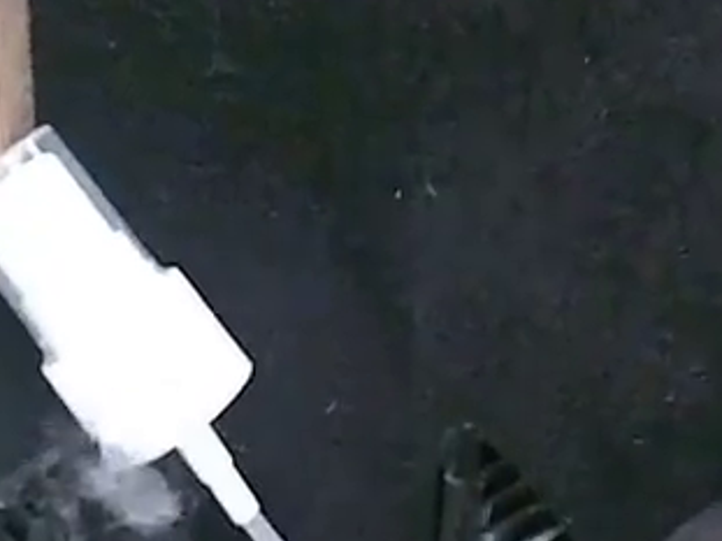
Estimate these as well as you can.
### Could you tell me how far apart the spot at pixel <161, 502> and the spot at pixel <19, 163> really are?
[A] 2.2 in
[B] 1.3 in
[A] 2.2 in

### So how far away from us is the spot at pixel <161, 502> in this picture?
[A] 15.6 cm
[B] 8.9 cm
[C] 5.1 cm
[A] 15.6 cm

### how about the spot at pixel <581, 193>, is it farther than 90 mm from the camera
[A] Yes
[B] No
[A] Yes

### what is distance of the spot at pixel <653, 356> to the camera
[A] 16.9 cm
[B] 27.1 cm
[A] 16.9 cm

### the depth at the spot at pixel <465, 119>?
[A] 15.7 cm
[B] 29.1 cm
[A] 15.7 cm

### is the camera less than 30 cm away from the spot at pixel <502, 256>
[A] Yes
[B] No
[A] Yes

